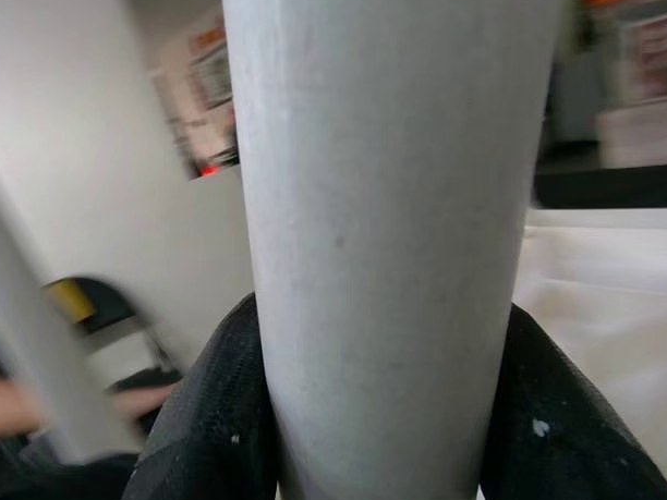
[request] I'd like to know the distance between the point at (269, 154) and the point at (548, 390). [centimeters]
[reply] 4.8 cm.
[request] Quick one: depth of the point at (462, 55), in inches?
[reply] 2.0 in.
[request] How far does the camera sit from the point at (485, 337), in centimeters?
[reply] 5.7 cm.
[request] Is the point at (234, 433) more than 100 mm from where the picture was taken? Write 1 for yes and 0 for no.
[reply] 0
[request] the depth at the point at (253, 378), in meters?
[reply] 0.062 m.
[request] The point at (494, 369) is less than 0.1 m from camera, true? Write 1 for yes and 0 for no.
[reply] 1
